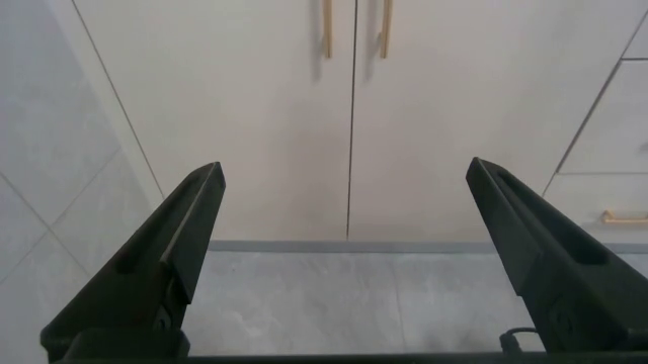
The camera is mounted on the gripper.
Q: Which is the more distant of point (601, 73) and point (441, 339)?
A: point (441, 339)
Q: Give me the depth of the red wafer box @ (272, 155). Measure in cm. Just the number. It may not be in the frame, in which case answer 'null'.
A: null
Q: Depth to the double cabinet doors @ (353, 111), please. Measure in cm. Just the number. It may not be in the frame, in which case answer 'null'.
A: 56.3
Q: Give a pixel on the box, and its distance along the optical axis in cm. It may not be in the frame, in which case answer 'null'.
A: null
